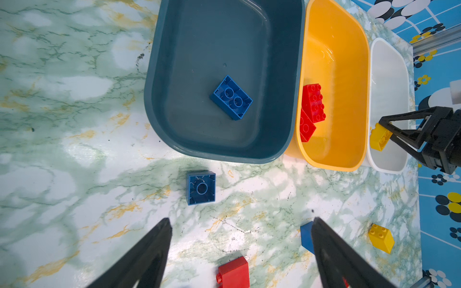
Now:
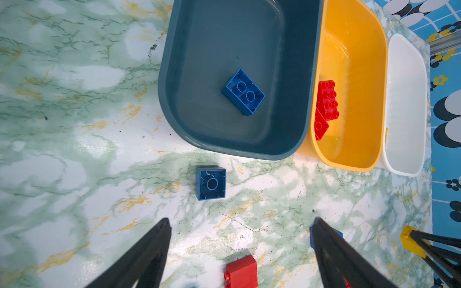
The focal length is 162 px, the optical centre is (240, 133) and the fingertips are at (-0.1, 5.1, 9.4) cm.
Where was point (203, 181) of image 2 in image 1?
[193, 186]
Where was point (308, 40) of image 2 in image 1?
[292, 46]
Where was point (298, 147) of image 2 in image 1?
[284, 150]
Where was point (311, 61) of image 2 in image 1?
[295, 66]
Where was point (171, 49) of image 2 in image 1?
[157, 58]
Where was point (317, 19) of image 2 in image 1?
[300, 26]
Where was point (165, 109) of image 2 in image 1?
[151, 118]
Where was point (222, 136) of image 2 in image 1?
[211, 141]
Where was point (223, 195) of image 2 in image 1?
[213, 199]
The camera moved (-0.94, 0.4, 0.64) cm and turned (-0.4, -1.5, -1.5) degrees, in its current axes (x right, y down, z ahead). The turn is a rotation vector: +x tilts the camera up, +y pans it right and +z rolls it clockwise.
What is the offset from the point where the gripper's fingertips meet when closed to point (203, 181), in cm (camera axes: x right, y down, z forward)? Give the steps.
Same point in image 1: (193, 186)
Lens distortion: small
With the camera's turn undone = (193, 186) rotated by (0.4, 1.5, 1.5) degrees = (196, 183)
Disparity in x = 196 - 203 = -7 px, too small to triangulate
Depth ≈ 18.9 cm
Right of the camera ≈ -4.2 cm
Down from the camera ≈ 5.2 cm
From the fingertips = (right, down, depth) - fingertips = (-4.2, 5.2, 18.9) - (-0.1, 5.1, 9.4) = (-4.1, 0.1, 9.5) cm
Between the fingers? no
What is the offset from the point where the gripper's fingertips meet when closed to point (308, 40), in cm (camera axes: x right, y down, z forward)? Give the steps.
Same point in image 1: (292, 46)
Lens distortion: small
With the camera's turn undone = (292, 46) rotated by (0.4, 1.5, 1.5) degrees = (299, 45)
Disparity in x = 299 - 308 = -9 px, too small to triangulate
Depth ≈ 21.3 cm
Right of the camera ≈ 8.9 cm
Down from the camera ≈ -11.4 cm
From the fingertips = (right, down, depth) - fingertips = (8.9, -11.4, 21.3) - (-0.1, 5.1, 9.4) = (9.0, -16.5, 11.9) cm
Between the fingers? no
